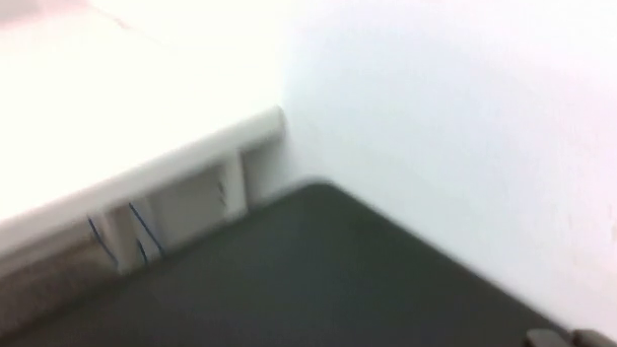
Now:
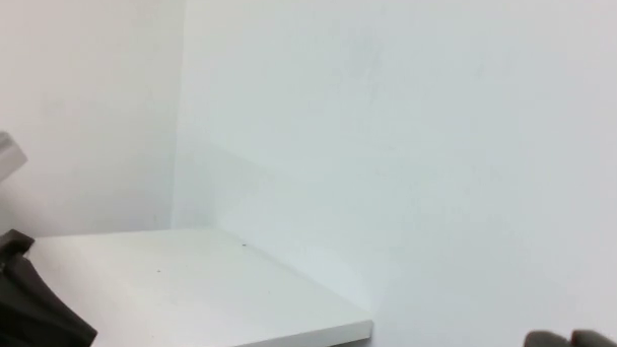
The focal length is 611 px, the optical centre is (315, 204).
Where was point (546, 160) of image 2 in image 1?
out of view
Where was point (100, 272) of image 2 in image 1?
out of view
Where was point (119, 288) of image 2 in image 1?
out of view
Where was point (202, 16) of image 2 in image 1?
out of view
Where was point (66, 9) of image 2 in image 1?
out of view
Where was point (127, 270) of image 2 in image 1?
out of view
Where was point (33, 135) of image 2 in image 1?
out of view
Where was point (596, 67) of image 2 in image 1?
out of view
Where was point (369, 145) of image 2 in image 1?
out of view
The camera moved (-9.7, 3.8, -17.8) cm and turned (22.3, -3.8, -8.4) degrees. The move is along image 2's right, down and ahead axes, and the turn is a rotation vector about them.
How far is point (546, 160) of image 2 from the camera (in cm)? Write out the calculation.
Same point in image 1: out of view, so can't triangulate
Depth by eye ≈ 66.7 cm
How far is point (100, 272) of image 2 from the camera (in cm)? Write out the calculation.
Same point in image 1: out of view, so can't triangulate
Depth by eye ≈ 101.4 cm
